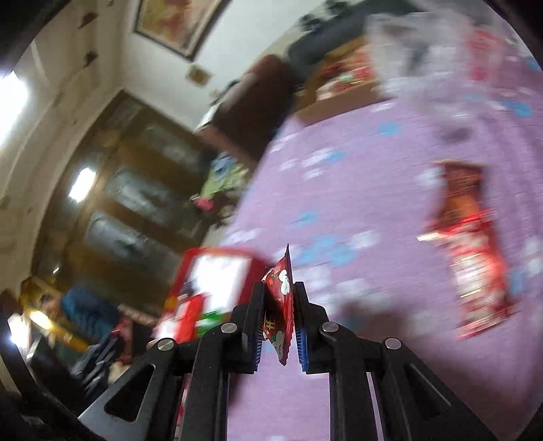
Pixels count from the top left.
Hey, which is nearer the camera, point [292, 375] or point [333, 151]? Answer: point [292, 375]
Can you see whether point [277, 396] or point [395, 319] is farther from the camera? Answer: point [277, 396]
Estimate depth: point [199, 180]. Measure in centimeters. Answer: 302.8
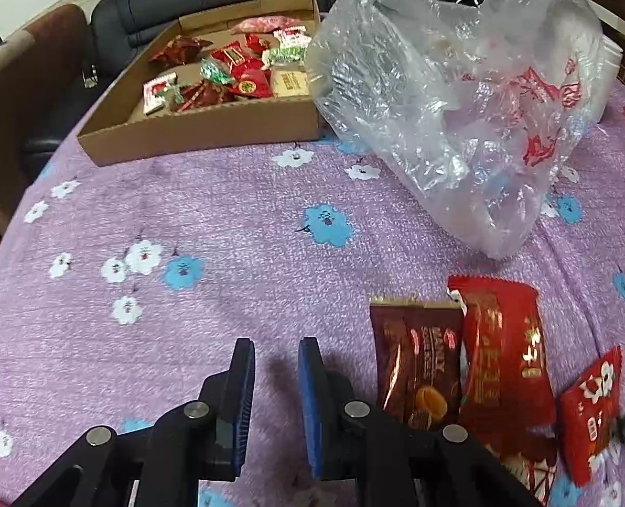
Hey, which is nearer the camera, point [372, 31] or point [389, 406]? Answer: point [389, 406]
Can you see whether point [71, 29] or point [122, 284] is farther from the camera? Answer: point [71, 29]
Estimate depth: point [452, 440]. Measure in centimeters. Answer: 6.4
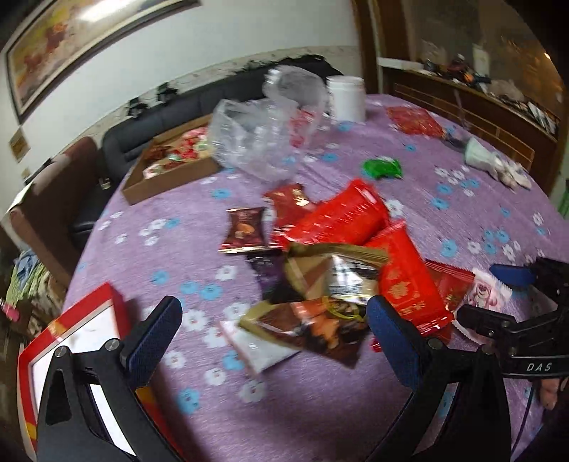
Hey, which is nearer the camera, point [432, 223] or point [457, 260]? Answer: point [457, 260]
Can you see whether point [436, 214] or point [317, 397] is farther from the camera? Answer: point [436, 214]
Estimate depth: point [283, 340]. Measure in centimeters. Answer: 12.7
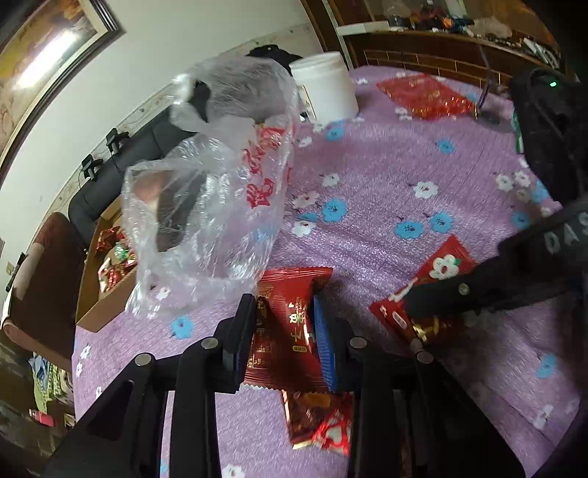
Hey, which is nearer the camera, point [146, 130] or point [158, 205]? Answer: point [158, 205]
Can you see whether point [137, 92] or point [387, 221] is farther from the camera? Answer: point [137, 92]
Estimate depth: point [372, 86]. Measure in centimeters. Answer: 34.5
